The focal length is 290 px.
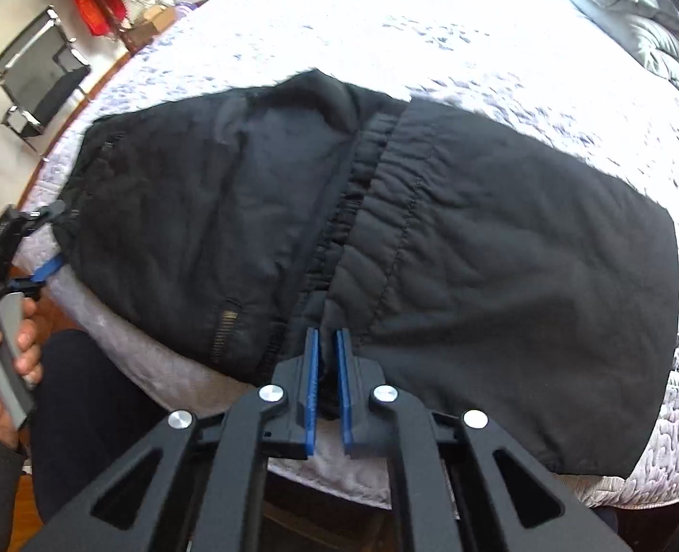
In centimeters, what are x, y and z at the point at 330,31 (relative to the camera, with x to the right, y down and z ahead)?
(-0.8, -38.3, 34.0)

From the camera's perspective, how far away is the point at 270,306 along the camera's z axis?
159 millimetres

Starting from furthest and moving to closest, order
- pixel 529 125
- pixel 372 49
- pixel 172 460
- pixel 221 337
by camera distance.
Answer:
pixel 372 49, pixel 529 125, pixel 221 337, pixel 172 460

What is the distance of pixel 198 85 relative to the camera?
317mm

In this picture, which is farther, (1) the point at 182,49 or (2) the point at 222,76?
(1) the point at 182,49

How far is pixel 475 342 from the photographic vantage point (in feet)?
0.389

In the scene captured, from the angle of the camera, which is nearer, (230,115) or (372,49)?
(230,115)

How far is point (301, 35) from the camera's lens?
0.341 metres

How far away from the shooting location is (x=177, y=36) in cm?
44.1

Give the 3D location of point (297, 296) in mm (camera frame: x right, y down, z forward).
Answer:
(-23, 11, 155)

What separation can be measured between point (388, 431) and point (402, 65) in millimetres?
374

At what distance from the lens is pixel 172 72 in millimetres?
356

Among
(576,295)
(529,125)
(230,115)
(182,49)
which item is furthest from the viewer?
(182,49)

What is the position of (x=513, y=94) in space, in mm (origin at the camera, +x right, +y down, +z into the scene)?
(210, -211, 250)

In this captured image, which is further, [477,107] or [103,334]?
[477,107]

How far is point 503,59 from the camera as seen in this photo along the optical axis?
0.283m

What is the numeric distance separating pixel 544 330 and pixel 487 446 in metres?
0.080

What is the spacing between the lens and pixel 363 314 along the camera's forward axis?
12.7 cm

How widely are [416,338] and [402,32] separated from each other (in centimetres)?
45.2

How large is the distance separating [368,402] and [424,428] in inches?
0.78

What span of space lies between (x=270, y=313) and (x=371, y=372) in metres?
0.083

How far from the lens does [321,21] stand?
360 mm

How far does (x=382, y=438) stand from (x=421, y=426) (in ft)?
0.035
